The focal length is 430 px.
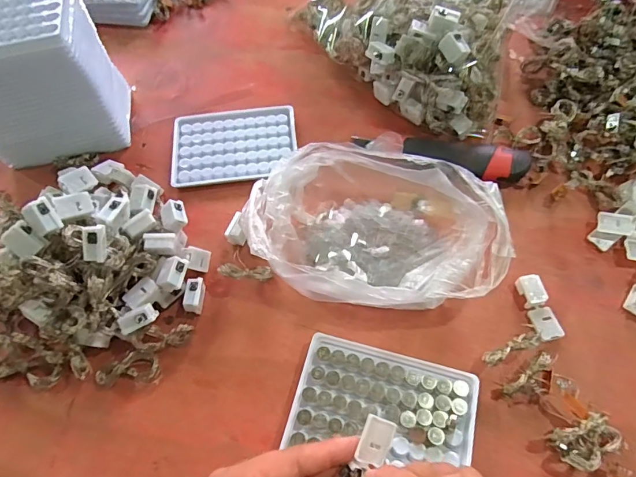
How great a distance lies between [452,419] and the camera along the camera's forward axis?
0.304 m

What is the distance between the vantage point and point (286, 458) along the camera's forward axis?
0.795 feet

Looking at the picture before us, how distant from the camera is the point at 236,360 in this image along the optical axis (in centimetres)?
35.1

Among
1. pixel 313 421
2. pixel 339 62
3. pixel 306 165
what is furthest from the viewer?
pixel 339 62

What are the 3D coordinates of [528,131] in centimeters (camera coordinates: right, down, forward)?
(21.8, -11.1, 44.5)

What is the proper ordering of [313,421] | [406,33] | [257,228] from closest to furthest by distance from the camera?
[313,421] < [257,228] < [406,33]

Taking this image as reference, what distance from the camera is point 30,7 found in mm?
380

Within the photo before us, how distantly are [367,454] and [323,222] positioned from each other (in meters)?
0.211

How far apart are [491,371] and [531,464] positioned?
67mm

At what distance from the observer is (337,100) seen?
0.492m

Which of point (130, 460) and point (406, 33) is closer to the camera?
point (130, 460)

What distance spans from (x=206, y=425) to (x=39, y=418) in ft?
0.432

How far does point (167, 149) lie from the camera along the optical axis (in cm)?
45.8

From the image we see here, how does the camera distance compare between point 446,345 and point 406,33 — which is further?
point 406,33

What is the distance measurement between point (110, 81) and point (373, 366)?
0.391 meters

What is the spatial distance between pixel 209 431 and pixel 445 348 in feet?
0.643

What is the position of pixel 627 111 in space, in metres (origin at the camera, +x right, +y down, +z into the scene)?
(0.311, -0.128, 0.431)

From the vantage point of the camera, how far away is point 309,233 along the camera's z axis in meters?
0.400

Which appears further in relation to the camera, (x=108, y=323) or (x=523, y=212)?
(x=523, y=212)

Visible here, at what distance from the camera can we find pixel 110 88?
1.458ft

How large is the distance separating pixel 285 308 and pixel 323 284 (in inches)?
2.01

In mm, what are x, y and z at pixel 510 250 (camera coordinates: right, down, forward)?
(148, 9, 331)

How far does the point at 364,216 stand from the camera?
411mm
